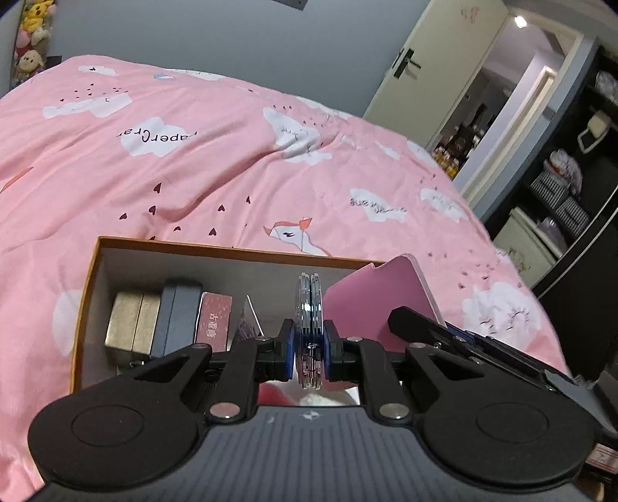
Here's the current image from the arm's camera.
Operator: Is point column 446, row 72 set back farther from the camera than point column 420, row 158? Return a boolean.
Robot: True
Operator: Can you tell me which is farther away, point column 362, row 250 or point column 412, row 370? Answer in a sentence.
Robot: Point column 362, row 250 is more distant.
Operator: Say the depth of point column 359, row 236. (Unit: cm) Round it. Tell me briefly.
Robot: Estimated at 54 centimeters.
Operator: How far from the camera would you say point column 492, row 146 is? (Unit: cm) Round it. Tell me briefly.
Robot: Maybe 262 centimeters.
Operator: What is the Euclidean distance between point column 446, row 72 and point column 492, row 146? (Unit: cm) Round it. Answer in a sentence.
Robot: I'd say 130 centimeters.
